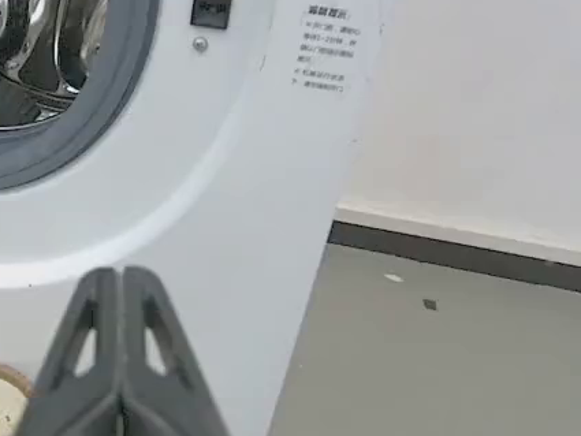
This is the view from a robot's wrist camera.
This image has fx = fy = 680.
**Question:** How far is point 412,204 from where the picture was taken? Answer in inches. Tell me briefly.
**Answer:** 40.1 inches, roughly.

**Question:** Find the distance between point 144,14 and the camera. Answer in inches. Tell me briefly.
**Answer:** I'd estimate 15.8 inches.

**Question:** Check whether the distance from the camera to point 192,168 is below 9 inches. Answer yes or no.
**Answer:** no

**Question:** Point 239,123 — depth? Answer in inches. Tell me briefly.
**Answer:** About 16.6 inches from the camera.

